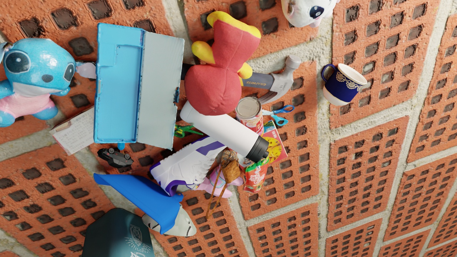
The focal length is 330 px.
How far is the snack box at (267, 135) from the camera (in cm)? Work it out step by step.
Edge pixels: (237, 155), (280, 138)
Actual size across the view ≈ 13.6 cm
Size in the image = √((280 - 237)² + (155 - 138)²) = 46 px
Distance from the camera = focal length × actual size / size in the image = 330 × 13.6 / 46 = 97.6 cm
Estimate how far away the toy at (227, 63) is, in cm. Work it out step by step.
Edge pixels: (241, 21), (198, 112)
Actual size across the view ≈ 21.2 cm
Size in the image = √((241 - 198)² + (112 - 21)²) = 101 px
Distance from the camera = focal length × actual size / size in the image = 330 × 21.2 / 101 = 69.3 cm
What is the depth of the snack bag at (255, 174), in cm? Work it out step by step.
Edge pixels: (262, 158), (254, 192)
Actual size across the view ≈ 10.3 cm
Size in the image = √((262 - 254)² + (192 - 158)²) = 35 px
Distance from the camera = focal length × actual size / size in the image = 330 × 10.3 / 35 = 97.1 cm
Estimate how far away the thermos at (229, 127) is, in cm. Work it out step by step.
Edge pixels: (184, 104), (268, 154)
Actual size across the view ≈ 24.0 cm
Size in the image = √((268 - 184)² + (154 - 104)²) = 98 px
Distance from the camera = focal length × actual size / size in the image = 330 × 24.0 / 98 = 80.8 cm
